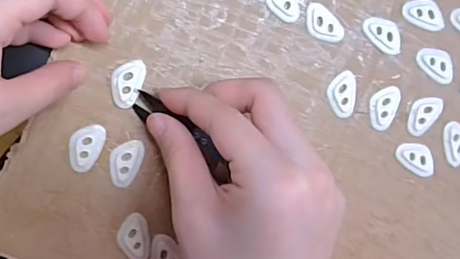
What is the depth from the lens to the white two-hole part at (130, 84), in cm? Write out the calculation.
Opposite edges: (136, 59), (120, 108)
Real size across the view ≈ 2.7 cm
Size in pixels = √((136 - 120)² + (108 - 59)²) = 52 px
Focal length ≈ 500 px
Depth = focal length × real size / size in pixels = 500 × 2.7 / 52 = 26.0 cm
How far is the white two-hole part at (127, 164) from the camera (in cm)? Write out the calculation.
Opposite edges: (135, 139), (119, 188)
Real size across the view ≈ 2.7 cm
Size in pixels = √((135 - 119)² + (188 - 139)²) = 52 px
Depth = focal length × real size / size in pixels = 500 × 2.7 / 52 = 26.0 cm
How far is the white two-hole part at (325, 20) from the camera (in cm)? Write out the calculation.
Opposite edges: (307, 8), (341, 40)
Real size across the view ≈ 2.6 cm
Size in pixels = √((341 - 307)² + (40 - 8)²) = 47 px
Depth = focal length × real size / size in pixels = 500 × 2.6 / 47 = 27.7 cm
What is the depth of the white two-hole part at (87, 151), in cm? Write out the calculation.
Opposite edges: (95, 124), (76, 172)
Real size across the view ≈ 2.7 cm
Size in pixels = √((95 - 76)² + (172 - 124)²) = 52 px
Depth = focal length × real size / size in pixels = 500 × 2.7 / 52 = 26.0 cm
